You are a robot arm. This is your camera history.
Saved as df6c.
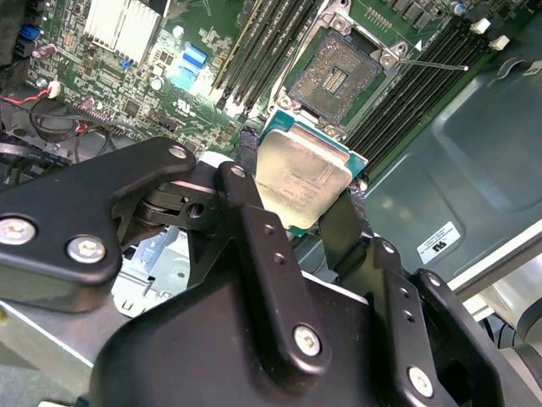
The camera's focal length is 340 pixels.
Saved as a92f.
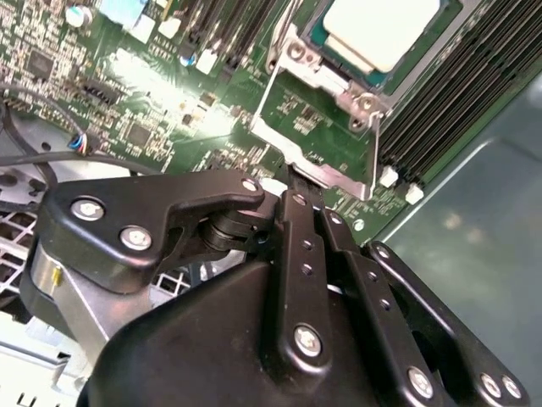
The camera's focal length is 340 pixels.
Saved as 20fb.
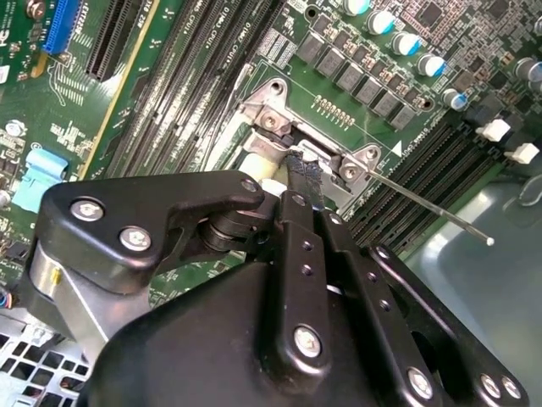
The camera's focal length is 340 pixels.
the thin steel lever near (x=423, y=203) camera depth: 12.4 centimeters.
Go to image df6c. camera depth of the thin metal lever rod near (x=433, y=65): 25.6 centimeters.
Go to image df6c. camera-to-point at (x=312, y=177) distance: 14.5 centimeters.
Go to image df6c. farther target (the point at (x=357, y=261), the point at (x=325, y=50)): The point at (x=325, y=50).
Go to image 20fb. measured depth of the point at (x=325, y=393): 6.2 centimeters.
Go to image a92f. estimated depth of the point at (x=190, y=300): 6.8 centimeters.
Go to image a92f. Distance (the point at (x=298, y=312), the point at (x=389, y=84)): 14.8 centimeters.
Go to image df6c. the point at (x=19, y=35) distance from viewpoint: 25.2 centimeters.
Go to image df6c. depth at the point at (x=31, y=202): 6.4 centimeters.
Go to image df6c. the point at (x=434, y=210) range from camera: 23.7 centimeters.
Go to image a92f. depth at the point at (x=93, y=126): 19.0 centimeters.
